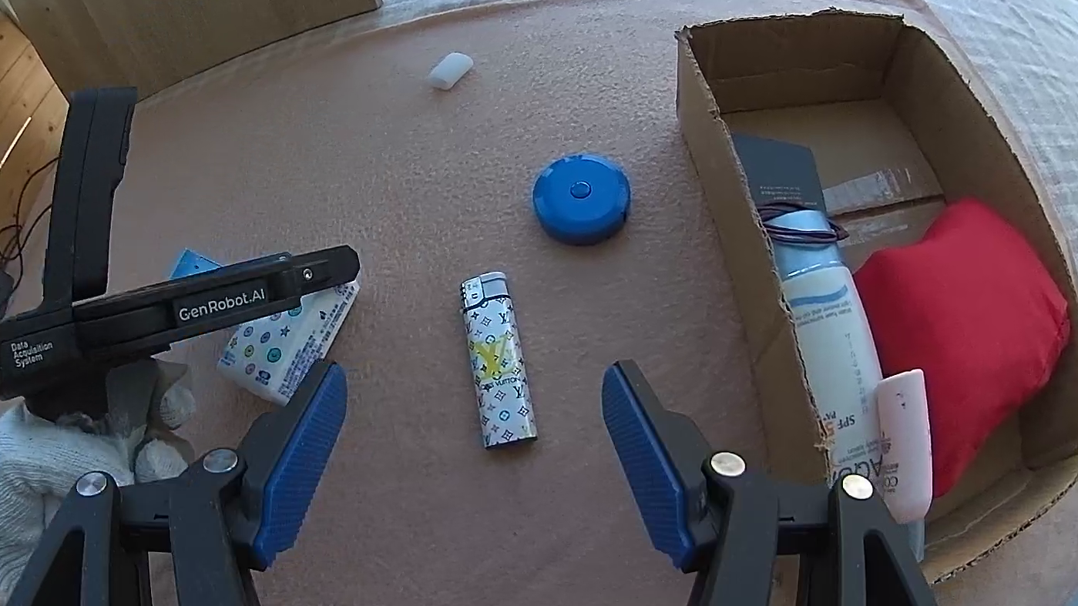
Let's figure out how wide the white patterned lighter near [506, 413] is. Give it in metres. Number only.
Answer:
0.023
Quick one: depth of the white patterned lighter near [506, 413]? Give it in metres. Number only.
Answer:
0.191
